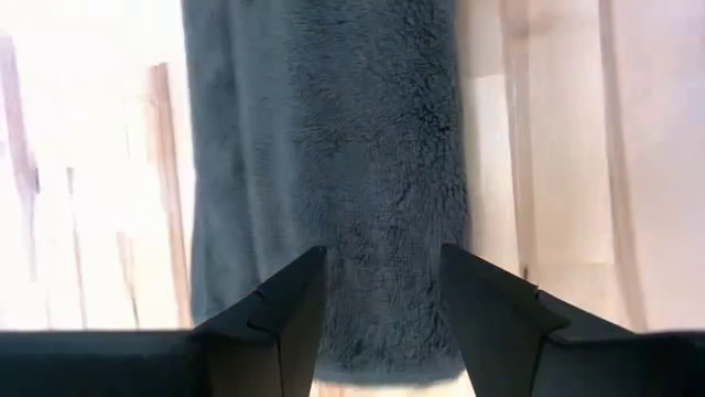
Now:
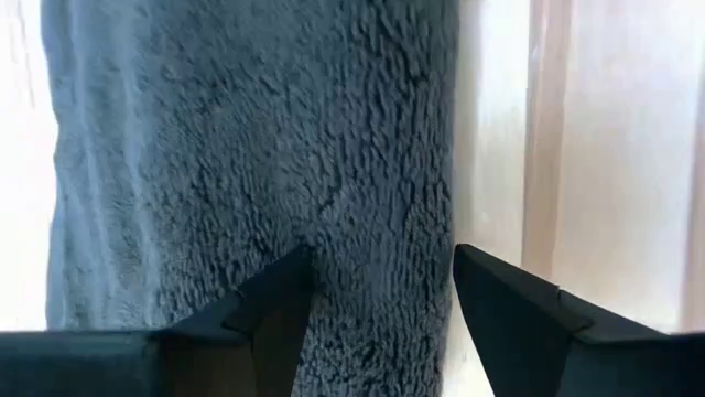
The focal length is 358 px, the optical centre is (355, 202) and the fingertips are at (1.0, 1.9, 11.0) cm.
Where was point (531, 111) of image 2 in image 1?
[512, 146]
